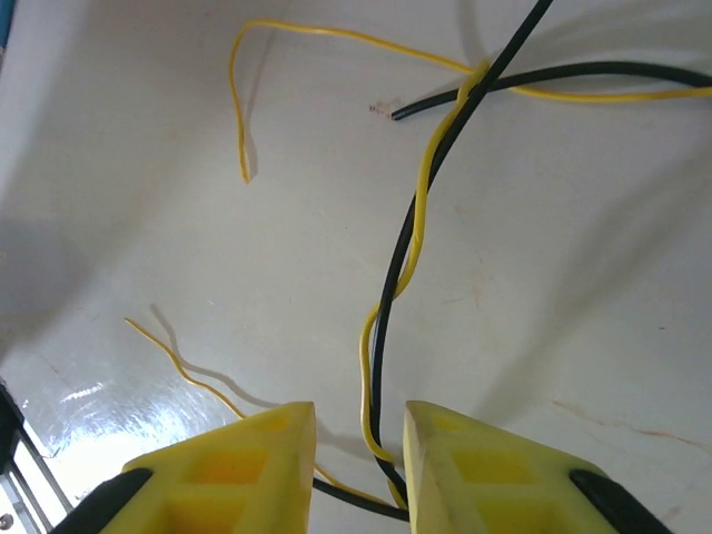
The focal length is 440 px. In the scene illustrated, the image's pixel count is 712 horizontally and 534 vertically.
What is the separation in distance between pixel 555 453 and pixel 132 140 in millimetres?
235

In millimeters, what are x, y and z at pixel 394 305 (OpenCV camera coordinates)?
(14, 13, 149)

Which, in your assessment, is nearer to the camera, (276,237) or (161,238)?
(276,237)

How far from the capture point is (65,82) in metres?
0.261

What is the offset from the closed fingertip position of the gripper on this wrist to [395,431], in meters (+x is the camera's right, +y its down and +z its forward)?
(0.013, 0.022, 0.055)

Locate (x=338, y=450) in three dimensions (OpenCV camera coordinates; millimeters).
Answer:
(-6, 68, 161)

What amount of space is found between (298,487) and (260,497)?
0.017m

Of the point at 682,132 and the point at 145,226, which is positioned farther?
the point at 145,226

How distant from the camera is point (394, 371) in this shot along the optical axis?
0.489ft

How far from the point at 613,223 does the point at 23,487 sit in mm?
383

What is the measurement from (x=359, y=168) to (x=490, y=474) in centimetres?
11.0

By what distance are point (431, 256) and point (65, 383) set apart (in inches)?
9.75

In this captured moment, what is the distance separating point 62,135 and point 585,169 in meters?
0.285

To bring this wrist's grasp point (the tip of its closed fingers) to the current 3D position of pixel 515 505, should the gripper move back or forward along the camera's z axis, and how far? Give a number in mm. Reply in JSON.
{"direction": "back", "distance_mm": 35}

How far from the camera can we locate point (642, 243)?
0.367ft

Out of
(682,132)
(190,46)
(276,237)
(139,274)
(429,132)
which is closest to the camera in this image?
(682,132)

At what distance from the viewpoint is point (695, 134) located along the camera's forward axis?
0.106 metres

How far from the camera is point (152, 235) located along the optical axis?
0.714 feet

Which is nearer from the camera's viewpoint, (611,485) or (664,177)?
(611,485)

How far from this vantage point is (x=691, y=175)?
0.106m

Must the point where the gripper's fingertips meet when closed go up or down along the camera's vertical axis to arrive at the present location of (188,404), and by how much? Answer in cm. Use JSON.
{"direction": "down", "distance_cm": 3.1}

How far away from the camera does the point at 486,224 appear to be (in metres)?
0.132

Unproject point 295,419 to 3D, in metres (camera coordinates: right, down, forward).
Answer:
(-0.011, 0.028, 0.081)

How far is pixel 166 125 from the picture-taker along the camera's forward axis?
211 mm

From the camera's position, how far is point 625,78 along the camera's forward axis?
0.113 m

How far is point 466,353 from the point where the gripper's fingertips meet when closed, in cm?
5.5

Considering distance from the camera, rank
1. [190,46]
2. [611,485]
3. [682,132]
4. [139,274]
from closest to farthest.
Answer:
[611,485]
[682,132]
[190,46]
[139,274]
